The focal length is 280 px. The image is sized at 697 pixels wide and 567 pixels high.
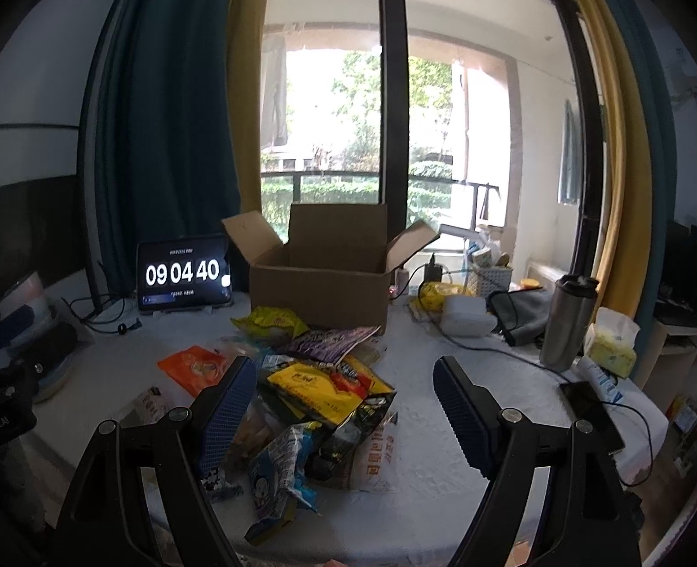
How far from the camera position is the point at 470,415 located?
0.269 ft

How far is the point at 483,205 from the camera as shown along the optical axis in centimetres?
217.2

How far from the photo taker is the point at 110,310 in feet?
1.70

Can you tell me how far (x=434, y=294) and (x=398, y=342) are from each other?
0.468 ft

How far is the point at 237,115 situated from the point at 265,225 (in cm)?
29.1

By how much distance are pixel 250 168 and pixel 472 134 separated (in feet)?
6.78

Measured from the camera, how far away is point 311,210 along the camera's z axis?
28.61 inches

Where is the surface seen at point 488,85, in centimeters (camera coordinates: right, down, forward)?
(120.1, -167.9, 167.1)

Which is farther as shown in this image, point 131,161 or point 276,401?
point 131,161

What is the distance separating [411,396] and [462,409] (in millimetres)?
309

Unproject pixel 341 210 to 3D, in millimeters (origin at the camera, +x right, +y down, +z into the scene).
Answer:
(-17, -195, 719)

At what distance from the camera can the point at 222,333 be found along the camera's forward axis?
1.688 ft

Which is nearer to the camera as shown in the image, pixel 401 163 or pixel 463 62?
pixel 401 163

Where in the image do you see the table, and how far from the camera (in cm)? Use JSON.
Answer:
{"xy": [431, 454], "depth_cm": 27.1}

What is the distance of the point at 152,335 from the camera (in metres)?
0.47

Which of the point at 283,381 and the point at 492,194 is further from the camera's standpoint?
the point at 492,194

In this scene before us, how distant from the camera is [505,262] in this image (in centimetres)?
59.8

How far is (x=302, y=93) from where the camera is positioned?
1.27 meters
